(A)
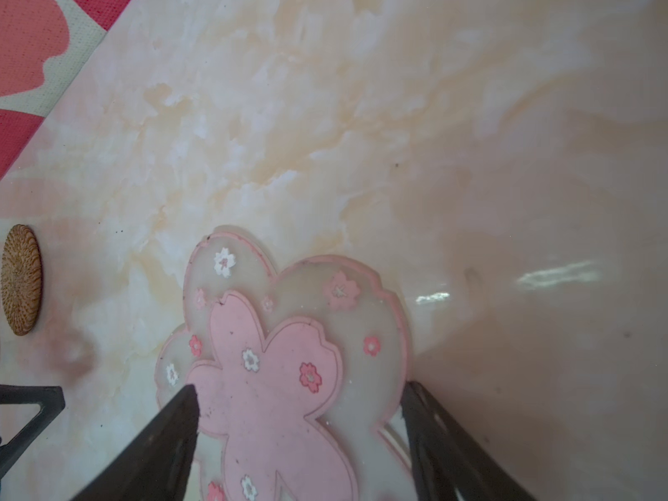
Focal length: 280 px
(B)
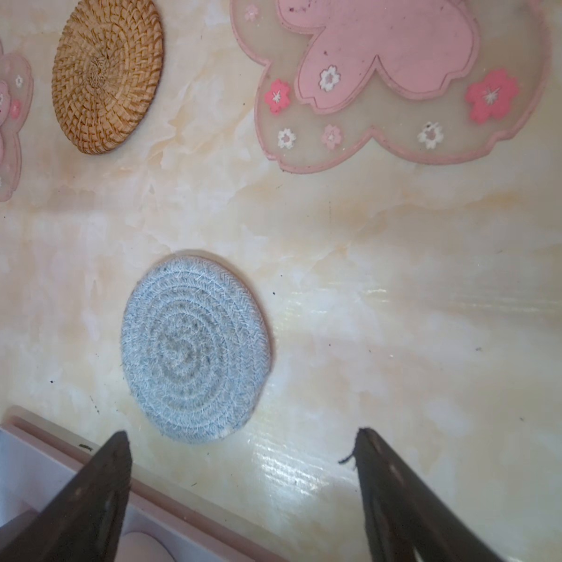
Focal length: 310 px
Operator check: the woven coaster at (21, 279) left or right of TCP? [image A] left
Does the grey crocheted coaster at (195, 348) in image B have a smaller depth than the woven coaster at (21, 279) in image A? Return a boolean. true
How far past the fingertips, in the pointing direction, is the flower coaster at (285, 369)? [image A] around 1.0 inches
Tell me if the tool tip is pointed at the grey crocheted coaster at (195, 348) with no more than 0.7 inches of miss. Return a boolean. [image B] false
